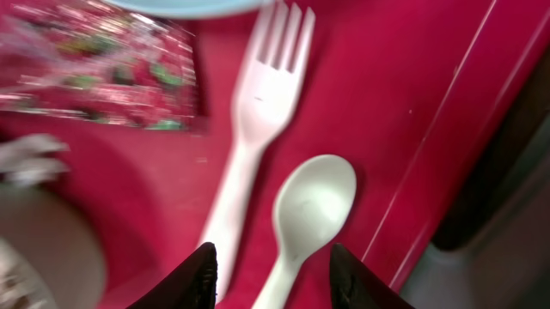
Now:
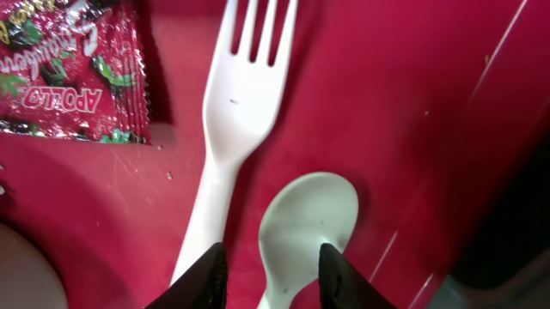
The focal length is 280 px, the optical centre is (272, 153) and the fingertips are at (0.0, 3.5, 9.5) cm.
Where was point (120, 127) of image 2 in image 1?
[170, 117]
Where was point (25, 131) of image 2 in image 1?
[91, 119]
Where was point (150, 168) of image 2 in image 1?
[188, 151]
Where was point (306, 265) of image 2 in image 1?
[313, 235]
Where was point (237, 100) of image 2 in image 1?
[262, 98]
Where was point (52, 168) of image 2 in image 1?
[107, 151]
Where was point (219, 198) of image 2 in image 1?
[244, 176]
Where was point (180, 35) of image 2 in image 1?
[222, 49]
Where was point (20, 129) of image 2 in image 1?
[88, 117]
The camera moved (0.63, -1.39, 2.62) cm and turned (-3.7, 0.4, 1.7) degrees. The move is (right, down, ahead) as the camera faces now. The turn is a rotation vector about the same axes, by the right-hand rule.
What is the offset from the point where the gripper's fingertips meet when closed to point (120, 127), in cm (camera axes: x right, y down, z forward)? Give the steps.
In image 1: (170, 117)
Lens distortion: small
With the camera's turn undone = (170, 117) rotated by (3.7, -0.4, -1.7) degrees = (165, 101)
Shift in x = 165 − 120 = 45 px
Pixels from centre = 165 − 272 = -107 px
Depth = (focal length × move right − pixels from centre × move ahead) / shift = (280 × 0.63 − (-107) × 2.62) / 45 = (176.4 − (-280.34)) / 45 = 456.74 / 45 = 10.1 cm
Right of the camera = (x − centre x) × depth / focal length = (120 − 272) × 10.1 / 280 = -5.5 cm
Down from the camera = (y − centre y) × depth / focal length = (127 − 153) × 10.1 / 280 = -0.9 cm
Offset = (right, down, depth) − fingertips = (-5.5, -0.9, 10.1) − (0.0, 3.5, 9.5) = (-5.5, -4.4, 0.6) cm
Between the fingers? no
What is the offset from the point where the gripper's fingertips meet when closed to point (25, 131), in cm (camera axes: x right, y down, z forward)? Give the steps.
In image 1: (91, 119)
Lens distortion: small
With the camera's turn undone = (91, 119) rotated by (3.7, -0.4, -1.7) degrees = (85, 106)
Shift in x = 85 − 25 = 60 px
Pixels from centre = 85 − 272 = -187 px
Depth = (focal length × move right − pixels from centre × move ahead) / shift = (280 × 0.63 − (-187) × 2.62) / 60 = (176.4 − (-489.94)) / 60 = 666.34 / 60 = 11.1 cm
Right of the camera = (x − centre x) × depth / focal length = (25 − 272) × 11.1 / 280 = -9.8 cm
Down from the camera = (y − centre y) × depth / focal length = (131 − 153) × 11.1 / 280 = -0.9 cm
Offset = (right, down, depth) − fingertips = (-9.8, -0.9, 11.1) − (0.0, 3.5, 9.5) = (-9.8, -4.4, 1.6) cm
Between the fingers? no
